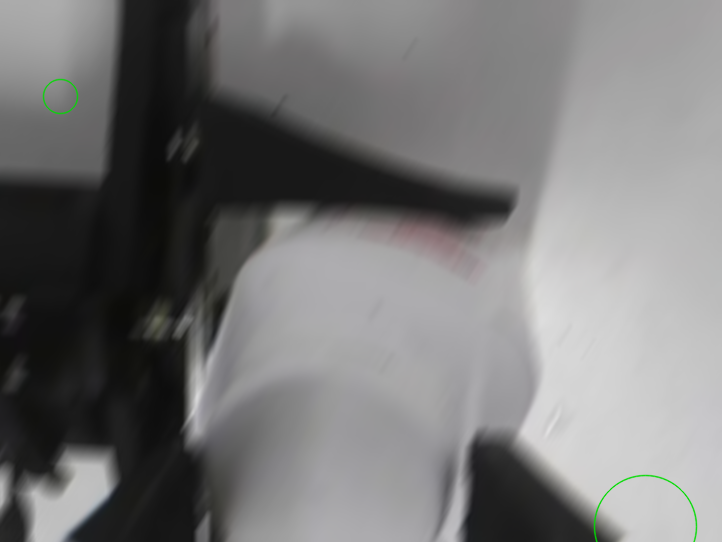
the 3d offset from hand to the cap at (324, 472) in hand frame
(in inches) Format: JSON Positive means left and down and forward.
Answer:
{"left_in": 0.1, "down_in": -0.5, "forward_in": -0.4}
